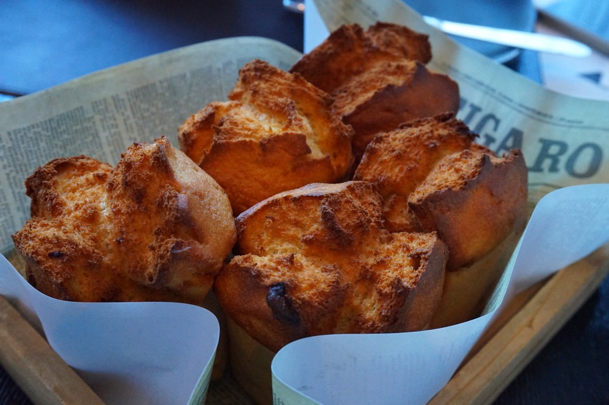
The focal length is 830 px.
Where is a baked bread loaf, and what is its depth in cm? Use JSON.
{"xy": [329, 267], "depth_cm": 28.2}
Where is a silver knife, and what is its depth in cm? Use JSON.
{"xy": [512, 38], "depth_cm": 52.0}
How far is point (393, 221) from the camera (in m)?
0.313
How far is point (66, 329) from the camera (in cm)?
27.7
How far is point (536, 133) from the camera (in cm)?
39.5
